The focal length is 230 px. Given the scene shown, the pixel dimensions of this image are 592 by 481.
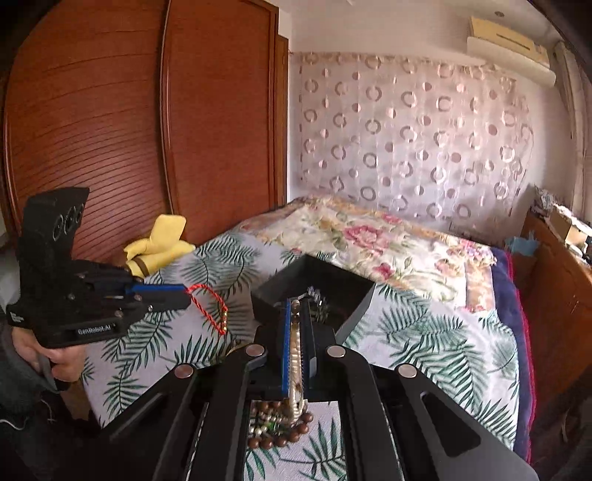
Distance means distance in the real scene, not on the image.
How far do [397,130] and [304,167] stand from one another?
1.03 metres

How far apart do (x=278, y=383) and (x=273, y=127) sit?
142.9 centimetres

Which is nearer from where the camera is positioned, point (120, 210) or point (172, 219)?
point (172, 219)

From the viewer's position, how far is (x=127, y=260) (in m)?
0.53

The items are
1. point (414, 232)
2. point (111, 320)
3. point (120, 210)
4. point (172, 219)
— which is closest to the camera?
point (111, 320)

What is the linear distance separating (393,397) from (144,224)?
40.34 inches

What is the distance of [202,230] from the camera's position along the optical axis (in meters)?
1.07

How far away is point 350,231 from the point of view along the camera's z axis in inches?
47.50

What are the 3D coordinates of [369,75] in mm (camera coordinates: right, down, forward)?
(661, -1543, 1506)

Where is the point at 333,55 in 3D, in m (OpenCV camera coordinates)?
(0.371, -1.842, 1.556)

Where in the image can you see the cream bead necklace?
(295, 335)

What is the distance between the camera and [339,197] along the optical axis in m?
2.23

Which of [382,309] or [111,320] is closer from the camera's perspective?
[111,320]

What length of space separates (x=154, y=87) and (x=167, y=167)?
36.5 cm

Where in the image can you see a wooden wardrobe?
[110, 129]

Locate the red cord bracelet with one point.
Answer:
[211, 306]

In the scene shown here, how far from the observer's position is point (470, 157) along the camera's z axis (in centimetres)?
136.1

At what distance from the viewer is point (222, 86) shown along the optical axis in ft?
2.81

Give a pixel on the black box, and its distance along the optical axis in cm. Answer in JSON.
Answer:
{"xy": [281, 286], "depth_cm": 34.5}

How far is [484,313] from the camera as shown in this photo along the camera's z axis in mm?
609

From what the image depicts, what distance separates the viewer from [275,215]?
4.189 ft
